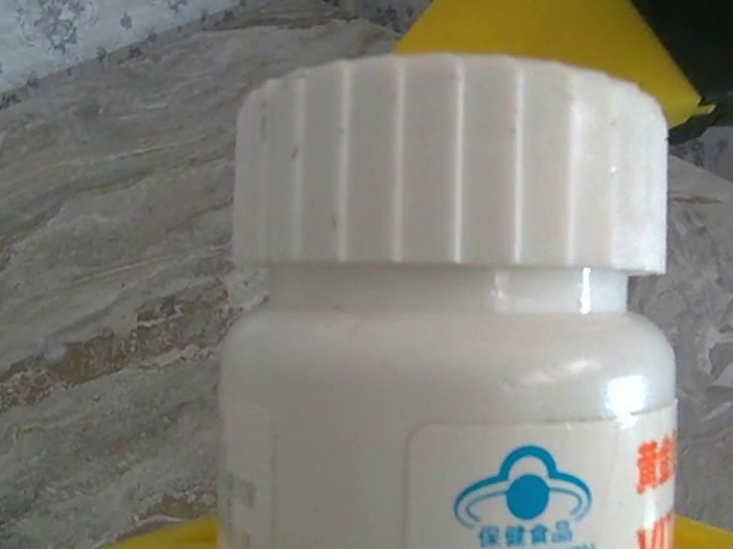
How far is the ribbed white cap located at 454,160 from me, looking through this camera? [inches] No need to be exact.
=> about 2 inches
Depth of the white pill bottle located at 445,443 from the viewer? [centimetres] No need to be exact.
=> about 5 centimetres
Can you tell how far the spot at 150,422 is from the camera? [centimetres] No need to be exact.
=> about 32 centimetres
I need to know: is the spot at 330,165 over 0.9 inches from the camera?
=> yes
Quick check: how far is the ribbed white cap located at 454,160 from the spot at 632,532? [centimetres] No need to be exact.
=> about 3 centimetres
